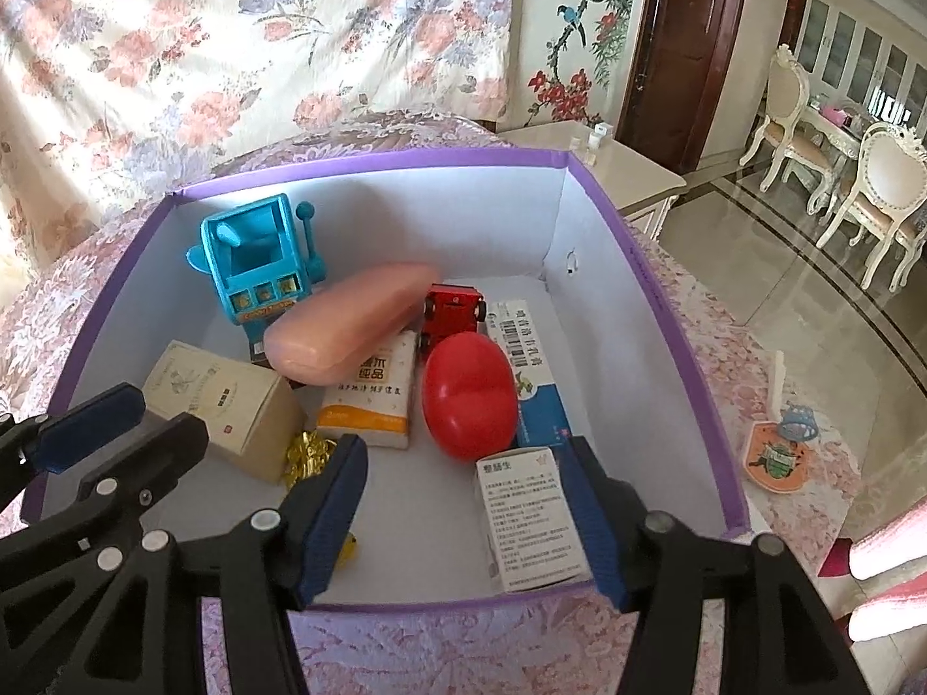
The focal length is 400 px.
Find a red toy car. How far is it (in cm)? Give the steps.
Position in the image: (454, 310)
Endpoints: (423, 317), (483, 322)
Apparent size = √((483 − 423)² + (322 − 317)²) = 60 px
True size ≈ 3.7 cm
Depth = focal length × true size / apparent size = 400 × 3.7 / 60 = 24.7 cm
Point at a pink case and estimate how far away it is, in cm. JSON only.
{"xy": [346, 323], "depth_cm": 19.7}
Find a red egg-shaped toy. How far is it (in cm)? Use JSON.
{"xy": [469, 395], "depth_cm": 19.3}
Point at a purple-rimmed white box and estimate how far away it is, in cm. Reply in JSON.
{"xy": [654, 288], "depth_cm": 16.5}
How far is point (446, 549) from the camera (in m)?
0.198
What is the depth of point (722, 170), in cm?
217.7
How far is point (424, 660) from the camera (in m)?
0.159
